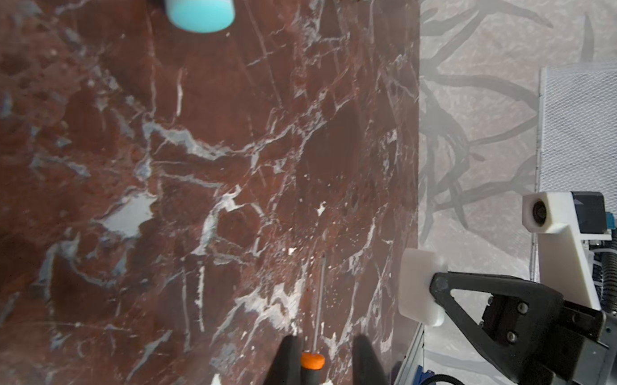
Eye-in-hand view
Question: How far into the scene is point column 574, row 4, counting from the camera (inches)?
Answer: 18.9

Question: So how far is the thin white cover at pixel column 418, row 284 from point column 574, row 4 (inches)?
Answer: 22.9

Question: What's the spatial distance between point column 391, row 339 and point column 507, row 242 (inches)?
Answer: 12.5

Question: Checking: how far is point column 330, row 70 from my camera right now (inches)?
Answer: 10.4

